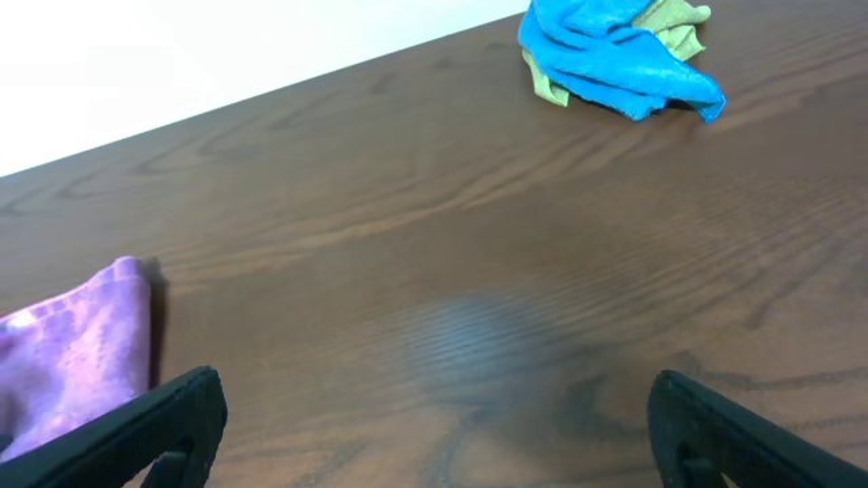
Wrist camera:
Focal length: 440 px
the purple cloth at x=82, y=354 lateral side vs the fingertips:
left
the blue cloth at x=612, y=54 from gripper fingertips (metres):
0.44
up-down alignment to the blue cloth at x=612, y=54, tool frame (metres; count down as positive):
-0.06
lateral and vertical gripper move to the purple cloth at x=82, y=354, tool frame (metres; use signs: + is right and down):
[-0.28, 0.15]
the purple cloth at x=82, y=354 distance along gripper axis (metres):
0.20
